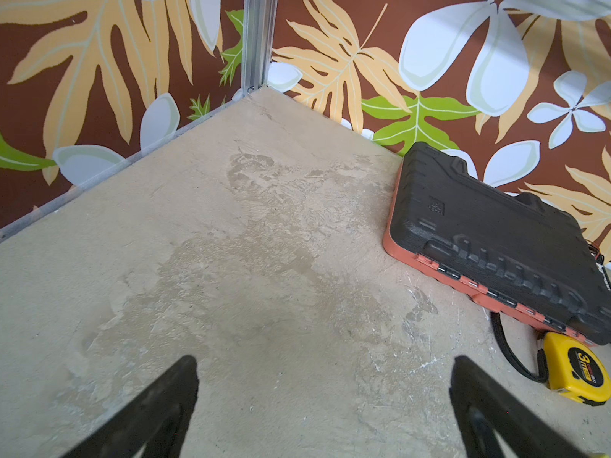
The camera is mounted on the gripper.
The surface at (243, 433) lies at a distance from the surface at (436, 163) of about 35.3 centimeters.
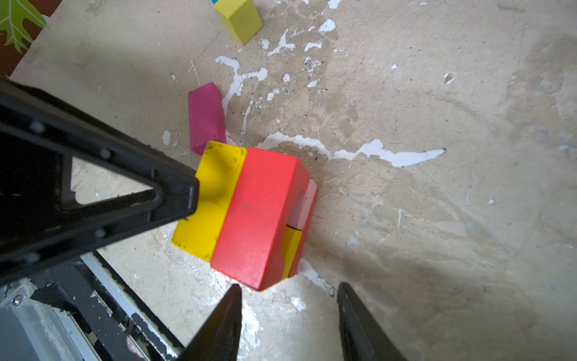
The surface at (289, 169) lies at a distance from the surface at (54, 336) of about 26.9 centimeters.
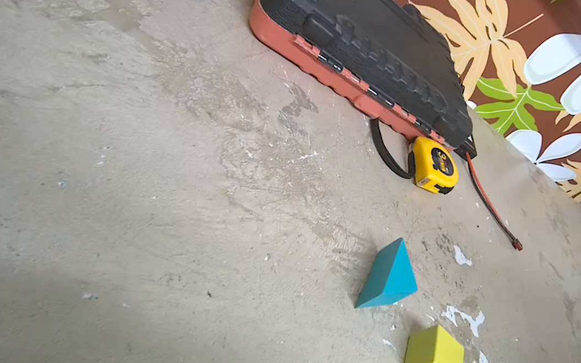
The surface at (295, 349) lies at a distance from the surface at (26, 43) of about 21.3 centimeters.
